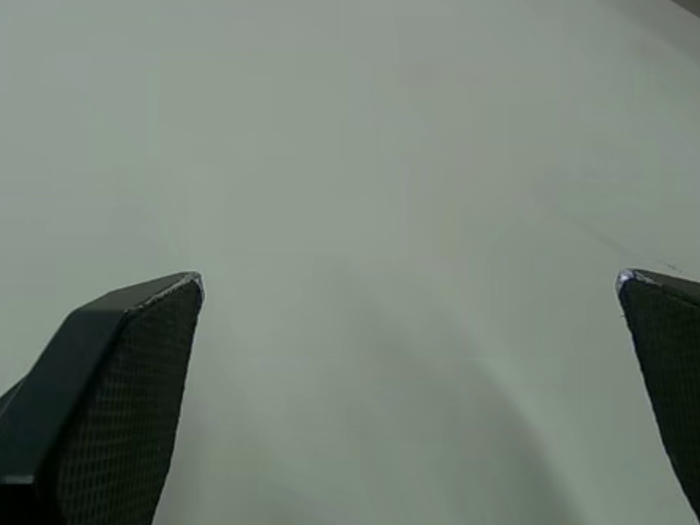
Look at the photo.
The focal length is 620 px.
Question: Report the point-to-point distance between the spot at (372, 402) and the spot at (618, 27). (Unit: cm) Reply in plain English.
Answer: Best guess: 17.6 centimetres.

Question: How far off is the spot at (470, 503) from whoever took this picture? (Unit: cm) Reply in plain English.
Answer: The depth is 12.4 centimetres.

Question: From where this photo was taken, how far away is the spot at (341, 260)? (Unit: cm) Reply in plain English.
Answer: It's roughly 16.2 centimetres from the lens.

